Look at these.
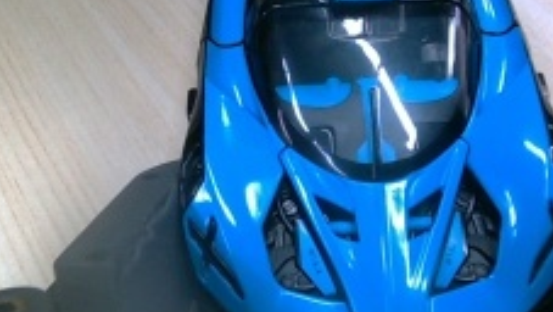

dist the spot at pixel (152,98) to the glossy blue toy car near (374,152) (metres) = 0.069
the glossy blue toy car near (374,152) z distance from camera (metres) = 0.079
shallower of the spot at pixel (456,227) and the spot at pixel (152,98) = spot at pixel (456,227)
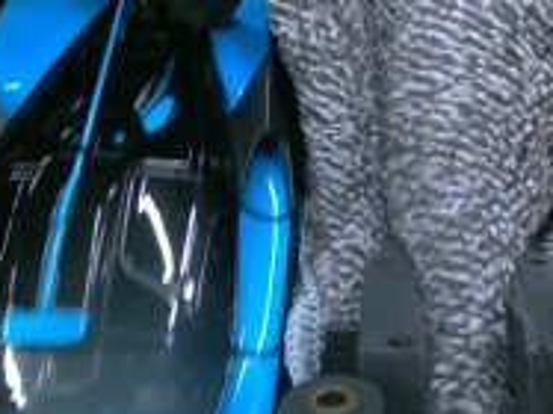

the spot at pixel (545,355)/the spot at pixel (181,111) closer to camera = spot at pixel (545,355)
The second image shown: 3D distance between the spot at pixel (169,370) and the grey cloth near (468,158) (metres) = 0.052
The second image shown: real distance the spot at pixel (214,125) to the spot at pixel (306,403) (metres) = 0.060
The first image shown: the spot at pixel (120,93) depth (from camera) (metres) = 0.132
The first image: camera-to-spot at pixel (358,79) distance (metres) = 0.082
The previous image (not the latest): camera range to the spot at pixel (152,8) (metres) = 0.147
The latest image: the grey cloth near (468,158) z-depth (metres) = 0.083
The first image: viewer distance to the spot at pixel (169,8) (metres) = 0.146
